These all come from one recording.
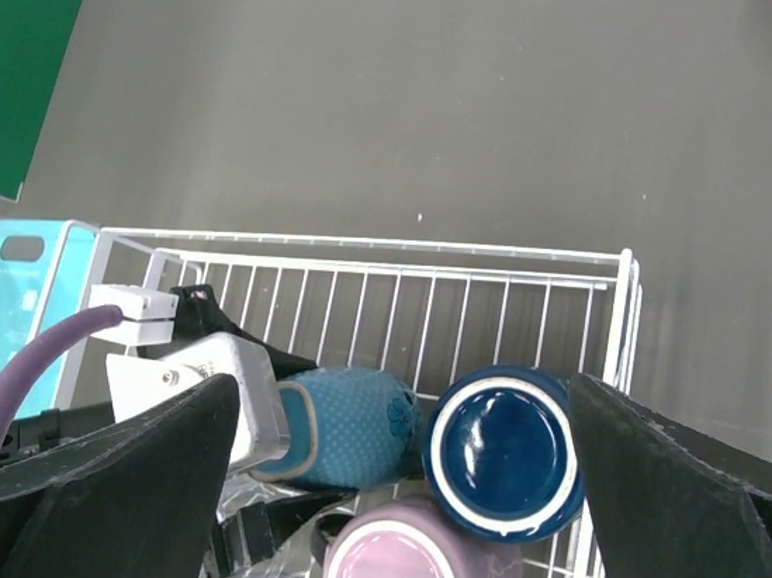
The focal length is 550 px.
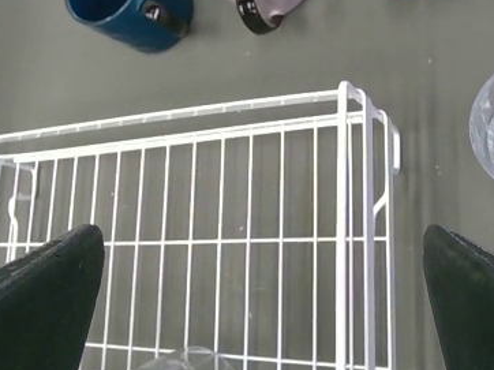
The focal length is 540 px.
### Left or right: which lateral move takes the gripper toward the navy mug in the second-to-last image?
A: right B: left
A: right

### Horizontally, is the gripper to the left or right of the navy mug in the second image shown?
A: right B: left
A: right

